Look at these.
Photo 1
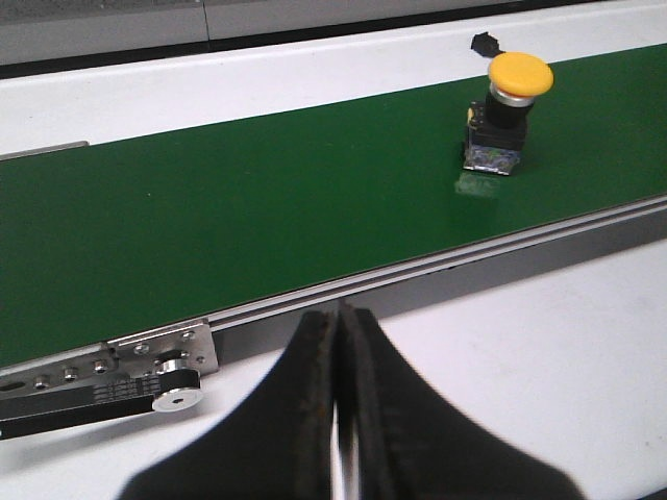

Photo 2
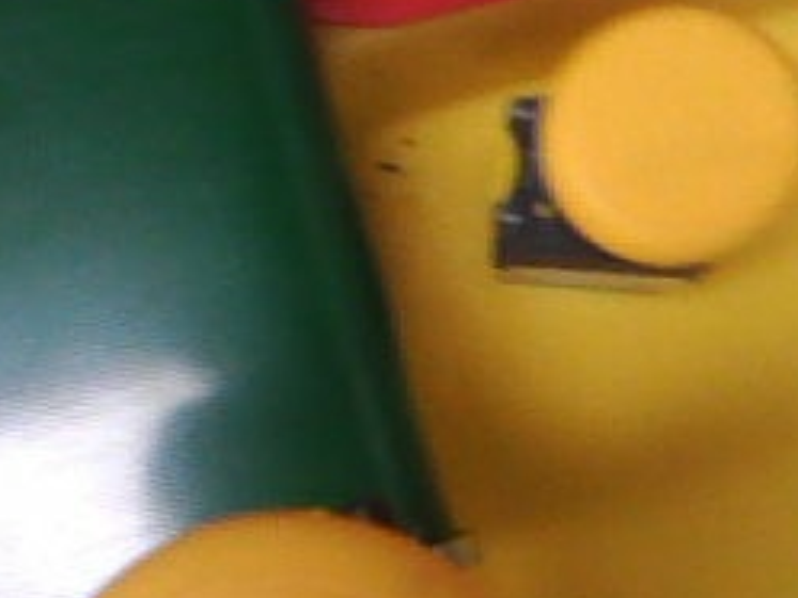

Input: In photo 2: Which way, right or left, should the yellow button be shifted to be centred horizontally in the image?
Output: Left.
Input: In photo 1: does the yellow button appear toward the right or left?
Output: Right.
